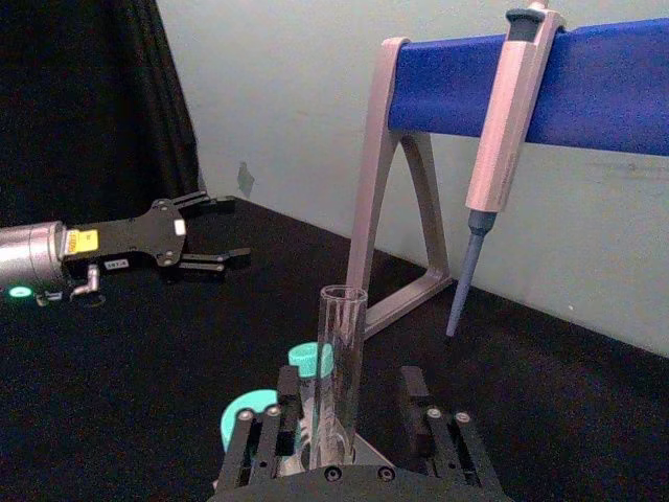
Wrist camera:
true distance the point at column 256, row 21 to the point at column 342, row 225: 34.1 cm
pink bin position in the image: not visible
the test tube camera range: 16.2 cm
